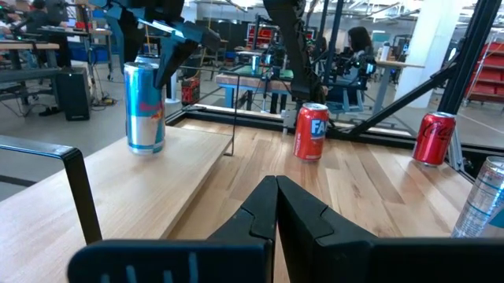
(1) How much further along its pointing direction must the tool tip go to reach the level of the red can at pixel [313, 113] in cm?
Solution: 42.9 cm
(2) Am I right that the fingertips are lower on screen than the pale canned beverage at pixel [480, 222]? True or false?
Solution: false
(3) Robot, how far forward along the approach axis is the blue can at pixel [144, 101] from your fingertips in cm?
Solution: 27.0 cm
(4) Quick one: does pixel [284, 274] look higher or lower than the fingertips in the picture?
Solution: lower
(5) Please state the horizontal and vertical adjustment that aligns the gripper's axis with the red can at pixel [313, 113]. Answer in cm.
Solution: 11.4 cm right / 6.7 cm down
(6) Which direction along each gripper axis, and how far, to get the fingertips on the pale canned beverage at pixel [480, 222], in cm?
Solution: 26.6 cm right / 14.0 cm down / 16.1 cm forward
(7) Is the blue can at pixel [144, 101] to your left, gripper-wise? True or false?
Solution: true
